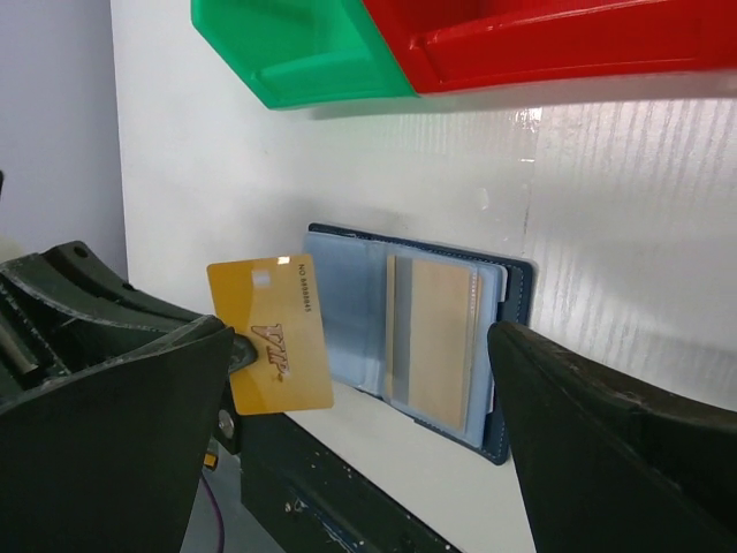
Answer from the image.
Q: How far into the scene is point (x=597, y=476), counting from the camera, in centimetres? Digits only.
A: 8.1
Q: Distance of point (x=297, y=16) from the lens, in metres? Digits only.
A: 0.265
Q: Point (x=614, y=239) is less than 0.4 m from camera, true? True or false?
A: true
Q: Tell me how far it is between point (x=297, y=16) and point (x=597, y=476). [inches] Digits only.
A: 10.9
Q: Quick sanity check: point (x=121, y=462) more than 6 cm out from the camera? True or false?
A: true
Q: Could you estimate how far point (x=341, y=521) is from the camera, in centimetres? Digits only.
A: 33.5
